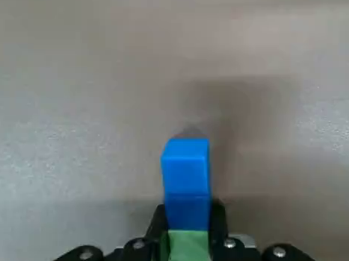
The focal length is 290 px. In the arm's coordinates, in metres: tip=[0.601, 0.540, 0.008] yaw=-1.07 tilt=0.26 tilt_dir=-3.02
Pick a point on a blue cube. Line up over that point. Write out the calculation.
Blue cube: pixel (185, 168)
Where the gripper would land: (192, 217)
Error right in the picture ≈ 0.001 m
Error up in the picture ≈ 0.042 m
Picture right, in the arm's axes = (cos(yaw), sin(yaw)) = (cos(-1.07), sin(-1.07)) = (0.480, -0.877)
Picture up, in the arm's axes = (-sin(yaw), cos(yaw)) = (0.877, 0.480)
Move = error right × picture right + error up × picture up = 0.001 × (0.480, -0.877) + 0.042 × (0.877, 0.480) = (0.037, 0.019) m
Goal = tip + move = (0.601, 0.540) + (0.037, 0.019) = (0.638, 0.559) m
Distance to move = √(0.037² + 0.019²) = 0.042 m
Lined up before moving (within 0.02 m)? 0.042 ≥ 0.02, so no
